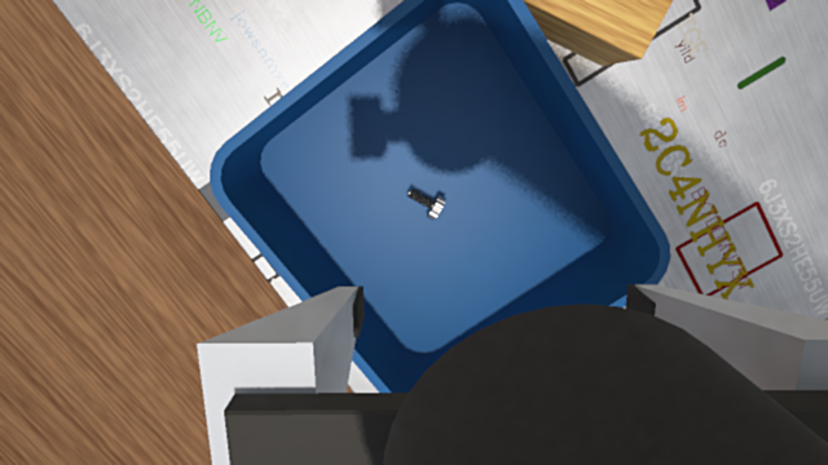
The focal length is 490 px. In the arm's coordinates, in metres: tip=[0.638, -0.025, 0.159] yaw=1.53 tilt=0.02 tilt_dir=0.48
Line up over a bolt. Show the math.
Bolt: at (428, 203)
Spot straight below the gripper: (445, 182)
Error right in the picture ≈ -0.012 m
Error up in the picture ≈ -0.014 m
Picture right, in the arm's axes = (cos(yaw), sin(yaw)) = (cos(1.53), sin(1.53)) = (0.041, 0.999)
Picture up, in the arm's axes = (-sin(yaw), cos(yaw)) = (-0.999, 0.041)
Move = error right · picture right + error up · picture up = -0.012 · (0.041, 0.999) + (-0.014) · (-0.999, 0.041) = (0.013, -0.013) m
New position = tip + move = (0.638, -0.025) + (0.013, -0.013) = (0.651, -0.038) m
Distance to move = √(0.013² + (-0.013)²) = 0.018 m
Lined up before moving (within 0.02 m)? 0.018 < 0.02, so yes
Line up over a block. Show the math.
Block: at (600, 26)
Spot straight below the gripper: (445, 182)
Error right in the picture ≈ 0.084 m
Error up in the picture ≈ 0.098 m
Picture right, in the arm's axes = (cos(yaw), sin(yaw)) = (cos(1.53), sin(1.53)) = (0.041, 0.999)
Picture up, in the arm's axes = (-sin(yaw), cos(yaw)) = (-0.999, 0.041)
Move = error right · picture right + error up · picture up = 0.084 · (0.041, 0.999) + 0.098 · (-0.999, 0.041) = (-0.094, 0.088) m
New position = tip + move = (0.638, -0.025) + (-0.094, 0.088) = (0.544, 0.063) m
Distance to move = √((-0.094)² + 0.088²) = 0.129 m
Lined up before moving (within 0.02 m)? 0.129 ≥ 0.02, so no
